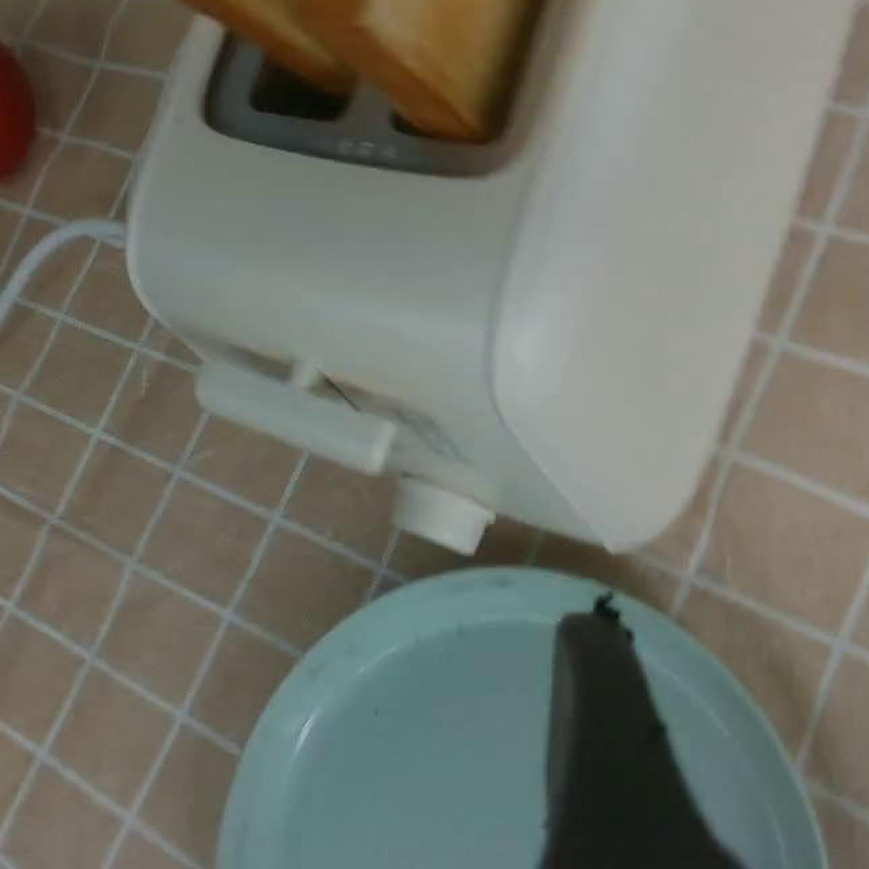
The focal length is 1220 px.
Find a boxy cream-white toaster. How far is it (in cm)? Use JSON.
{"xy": [462, 311], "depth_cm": 26.2}
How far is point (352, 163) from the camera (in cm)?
28.6
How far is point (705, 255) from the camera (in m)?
0.31
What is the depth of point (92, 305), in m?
0.54
